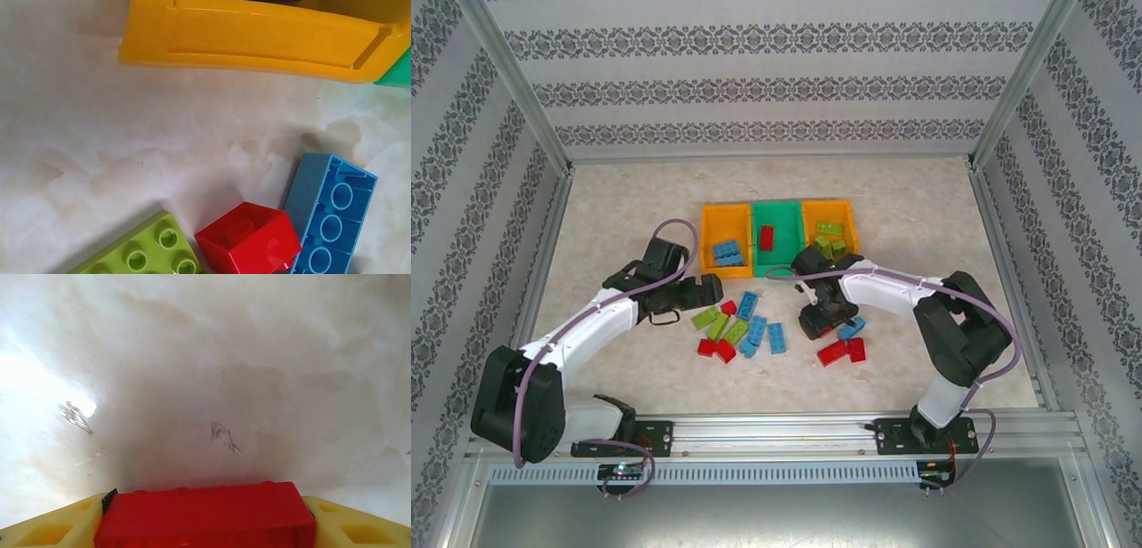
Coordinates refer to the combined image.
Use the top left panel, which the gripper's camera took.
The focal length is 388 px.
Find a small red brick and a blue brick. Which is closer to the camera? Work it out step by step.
Small red brick: at (249, 243), depth ≈ 15.5 cm
Blue brick: at (331, 224), depth ≈ 18.3 cm
Comparison: 15.5 < 18.3
Closer: small red brick
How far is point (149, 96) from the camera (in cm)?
17.2
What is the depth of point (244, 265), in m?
0.154
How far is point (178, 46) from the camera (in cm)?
13.8
